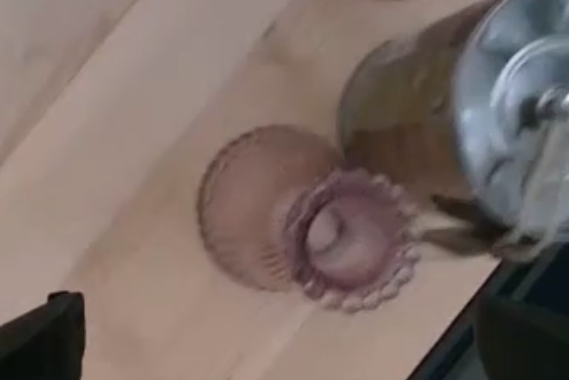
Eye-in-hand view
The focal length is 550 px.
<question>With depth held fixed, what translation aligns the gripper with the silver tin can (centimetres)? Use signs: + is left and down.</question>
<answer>[-6.9, -3.4]</answer>
